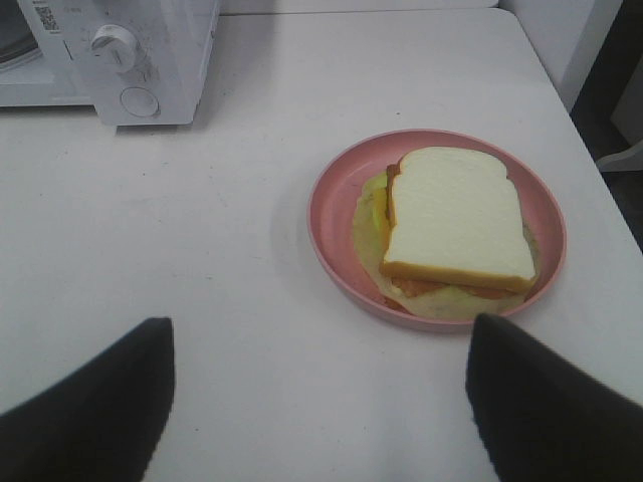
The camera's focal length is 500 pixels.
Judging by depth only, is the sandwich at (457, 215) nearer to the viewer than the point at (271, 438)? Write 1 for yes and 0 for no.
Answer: 0
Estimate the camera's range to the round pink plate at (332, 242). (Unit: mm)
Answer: 426
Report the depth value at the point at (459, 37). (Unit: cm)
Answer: 64.1
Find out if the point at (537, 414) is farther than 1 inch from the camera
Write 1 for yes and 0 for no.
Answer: 1
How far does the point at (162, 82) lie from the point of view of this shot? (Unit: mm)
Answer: 475
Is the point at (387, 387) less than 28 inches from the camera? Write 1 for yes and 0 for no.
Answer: 1
